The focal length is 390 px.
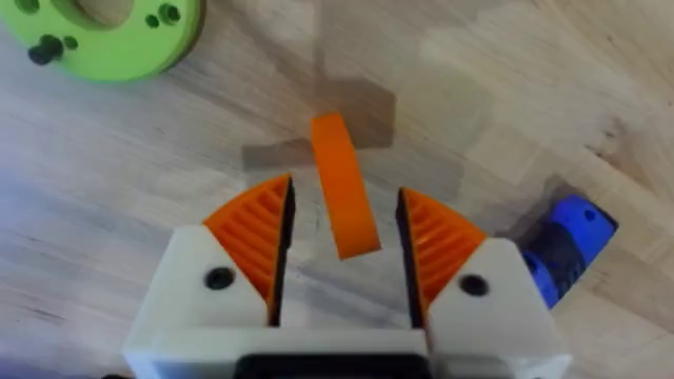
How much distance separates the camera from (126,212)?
0.25m

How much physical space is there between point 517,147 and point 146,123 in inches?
9.21

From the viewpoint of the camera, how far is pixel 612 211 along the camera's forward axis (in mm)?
291

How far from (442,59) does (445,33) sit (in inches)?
0.57

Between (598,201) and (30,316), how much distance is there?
0.42m

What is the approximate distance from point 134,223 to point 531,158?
0.27 metres

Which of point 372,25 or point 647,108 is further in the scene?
point 647,108

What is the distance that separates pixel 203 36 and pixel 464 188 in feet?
0.62

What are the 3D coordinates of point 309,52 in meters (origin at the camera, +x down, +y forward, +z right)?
(-0.074, 0.217, -0.018)

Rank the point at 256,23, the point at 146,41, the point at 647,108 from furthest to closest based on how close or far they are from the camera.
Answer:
1. the point at 647,108
2. the point at 256,23
3. the point at 146,41

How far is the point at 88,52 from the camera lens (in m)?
0.18

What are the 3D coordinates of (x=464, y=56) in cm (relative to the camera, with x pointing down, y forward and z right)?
(-7.6, 22.8, 7.3)

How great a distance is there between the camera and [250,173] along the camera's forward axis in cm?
24.4

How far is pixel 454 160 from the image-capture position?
257 mm

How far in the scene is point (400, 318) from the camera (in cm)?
31.4

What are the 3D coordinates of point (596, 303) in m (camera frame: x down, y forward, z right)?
(0.104, 0.333, 0.221)

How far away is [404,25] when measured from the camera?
216mm

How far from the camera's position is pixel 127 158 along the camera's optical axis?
23.1 cm

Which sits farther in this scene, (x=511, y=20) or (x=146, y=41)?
(x=511, y=20)

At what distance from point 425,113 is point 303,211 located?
0.10 meters

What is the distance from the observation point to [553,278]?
0.865 feet

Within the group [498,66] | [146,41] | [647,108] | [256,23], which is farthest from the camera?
[647,108]

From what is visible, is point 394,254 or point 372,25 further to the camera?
point 394,254
